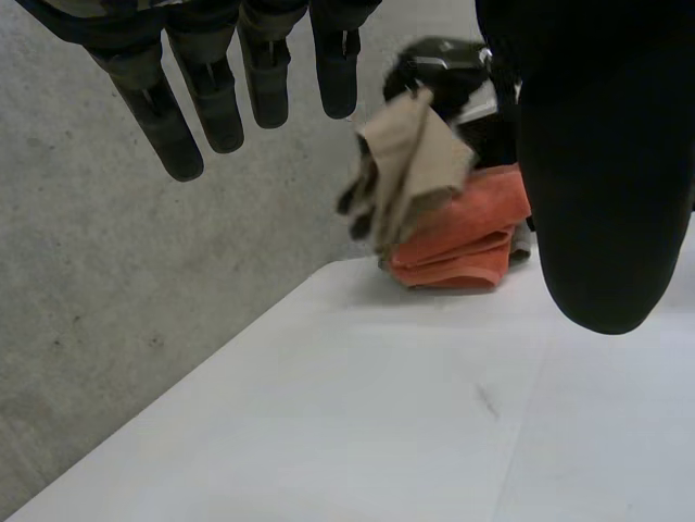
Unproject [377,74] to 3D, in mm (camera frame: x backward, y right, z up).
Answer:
(-1238, 84, 554)

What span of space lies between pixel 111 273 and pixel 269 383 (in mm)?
291

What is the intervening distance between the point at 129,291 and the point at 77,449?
0.224 meters

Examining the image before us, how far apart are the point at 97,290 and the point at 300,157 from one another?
518 millimetres

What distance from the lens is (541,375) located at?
15.65 inches

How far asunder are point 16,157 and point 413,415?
58.6 cm

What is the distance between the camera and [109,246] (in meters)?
0.627

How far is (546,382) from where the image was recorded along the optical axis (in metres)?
0.387

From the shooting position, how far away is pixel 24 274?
0.544m

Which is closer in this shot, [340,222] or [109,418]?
[109,418]

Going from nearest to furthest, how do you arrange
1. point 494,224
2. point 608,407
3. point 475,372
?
point 608,407, point 475,372, point 494,224

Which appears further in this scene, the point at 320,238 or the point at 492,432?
the point at 320,238

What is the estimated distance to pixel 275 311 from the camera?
82.7 centimetres

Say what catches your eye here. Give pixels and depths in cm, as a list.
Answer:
- orange cloth (463,234): 57.8 cm

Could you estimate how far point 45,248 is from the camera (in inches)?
22.17

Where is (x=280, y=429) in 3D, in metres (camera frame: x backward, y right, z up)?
(-0.465, -0.074, -0.179)

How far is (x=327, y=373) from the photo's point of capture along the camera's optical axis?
1.761ft

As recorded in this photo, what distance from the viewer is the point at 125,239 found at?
2.123 feet
